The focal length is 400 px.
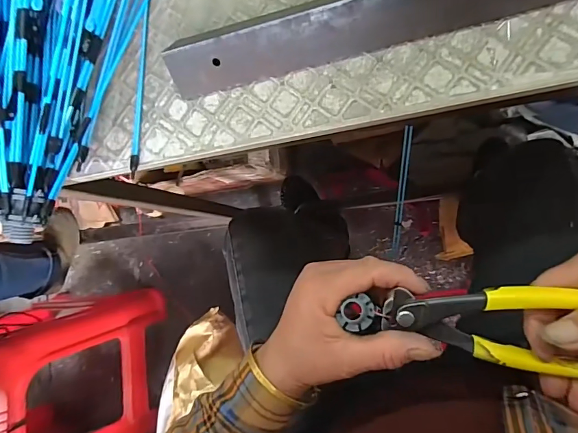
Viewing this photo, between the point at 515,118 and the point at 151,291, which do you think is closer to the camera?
the point at 515,118

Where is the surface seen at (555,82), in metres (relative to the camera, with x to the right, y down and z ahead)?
(0.168, -0.084, 0.239)

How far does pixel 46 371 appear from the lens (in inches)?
49.57

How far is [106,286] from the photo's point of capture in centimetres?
126.4

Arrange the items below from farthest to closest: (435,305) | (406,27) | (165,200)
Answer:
(165,200)
(406,27)
(435,305)

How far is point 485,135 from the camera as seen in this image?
2.839ft

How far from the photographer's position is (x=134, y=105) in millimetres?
329

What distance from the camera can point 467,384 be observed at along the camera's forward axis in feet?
1.055

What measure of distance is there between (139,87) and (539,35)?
0.290 m

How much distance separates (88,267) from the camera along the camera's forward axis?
1265 millimetres

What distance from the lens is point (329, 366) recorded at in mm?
250

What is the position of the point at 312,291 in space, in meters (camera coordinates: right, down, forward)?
(0.015, 0.047, 0.248)

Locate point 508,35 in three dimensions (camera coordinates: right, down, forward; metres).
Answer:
(0.142, -0.117, 0.247)

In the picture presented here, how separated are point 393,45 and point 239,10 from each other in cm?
12.2

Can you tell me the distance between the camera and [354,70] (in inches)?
10.93

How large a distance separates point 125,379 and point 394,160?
0.864m

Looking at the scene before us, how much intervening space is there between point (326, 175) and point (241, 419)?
2.693 ft

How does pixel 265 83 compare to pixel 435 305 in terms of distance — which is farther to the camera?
pixel 265 83

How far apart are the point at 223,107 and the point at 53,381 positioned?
4.215 feet

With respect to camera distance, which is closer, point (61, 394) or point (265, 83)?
point (265, 83)

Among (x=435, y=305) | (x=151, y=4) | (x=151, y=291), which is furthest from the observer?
(x=151, y=291)

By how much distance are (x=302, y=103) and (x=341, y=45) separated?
4.7 centimetres

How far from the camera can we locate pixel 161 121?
321 mm
